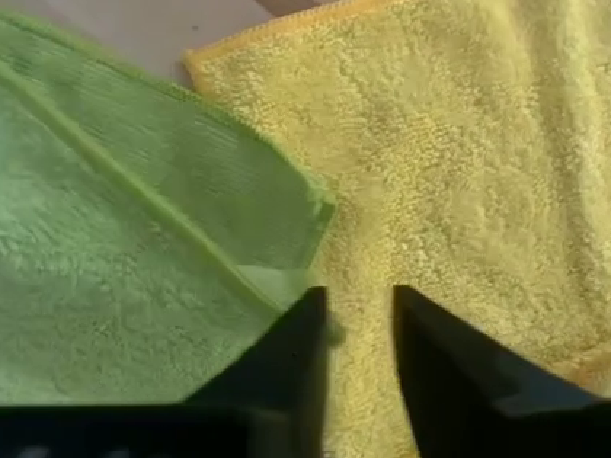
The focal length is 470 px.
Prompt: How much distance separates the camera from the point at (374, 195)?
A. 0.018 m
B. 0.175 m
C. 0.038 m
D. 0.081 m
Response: B

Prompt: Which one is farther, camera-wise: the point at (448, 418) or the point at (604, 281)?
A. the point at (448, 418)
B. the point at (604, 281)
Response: B

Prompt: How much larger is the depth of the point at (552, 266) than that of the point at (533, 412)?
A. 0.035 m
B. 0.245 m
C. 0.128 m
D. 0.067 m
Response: C

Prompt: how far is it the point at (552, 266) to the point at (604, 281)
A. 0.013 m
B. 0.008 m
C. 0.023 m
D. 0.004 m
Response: C

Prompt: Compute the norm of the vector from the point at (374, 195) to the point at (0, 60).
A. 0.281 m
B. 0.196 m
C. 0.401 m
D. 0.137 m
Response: D

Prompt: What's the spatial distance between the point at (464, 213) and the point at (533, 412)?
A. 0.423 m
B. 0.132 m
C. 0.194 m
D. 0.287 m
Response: B

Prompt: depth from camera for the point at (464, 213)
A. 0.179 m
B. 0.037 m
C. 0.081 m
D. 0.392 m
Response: A

